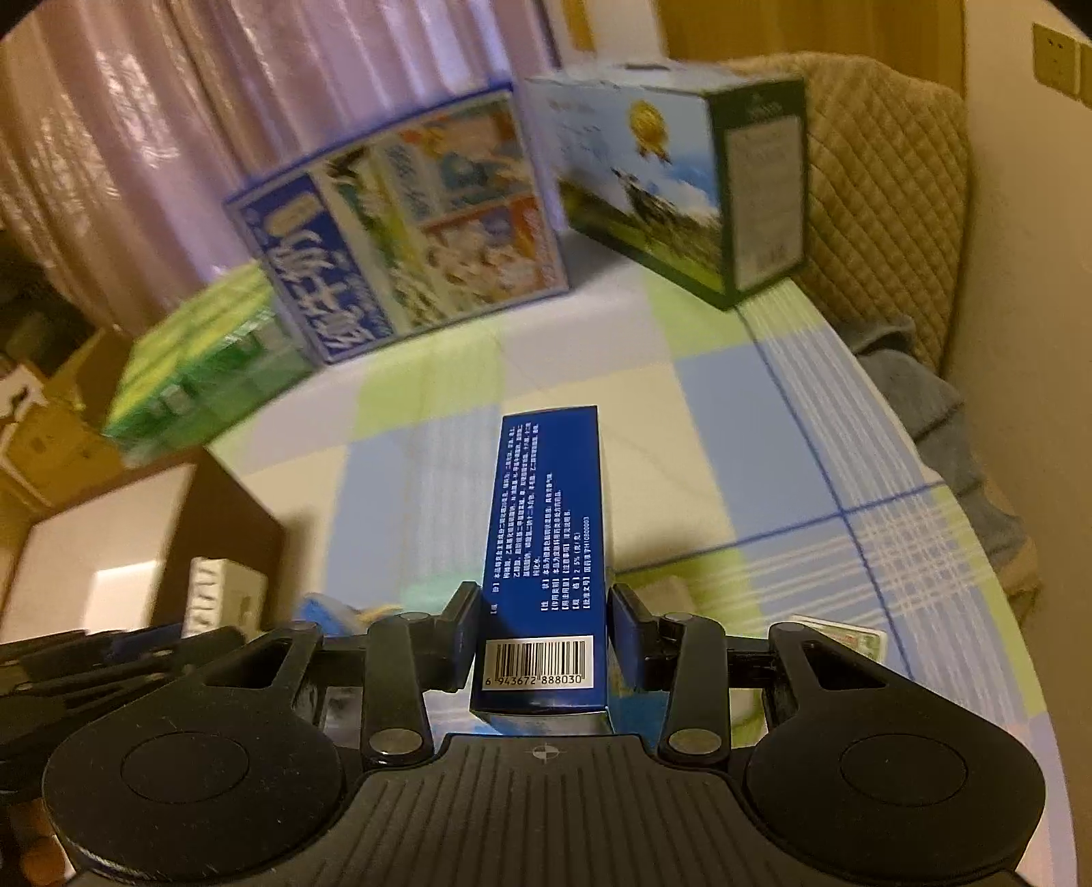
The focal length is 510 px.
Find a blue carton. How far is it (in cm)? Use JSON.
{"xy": [544, 586], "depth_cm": 13.3}
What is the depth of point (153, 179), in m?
0.997
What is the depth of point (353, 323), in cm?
49.3
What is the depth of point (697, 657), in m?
0.081
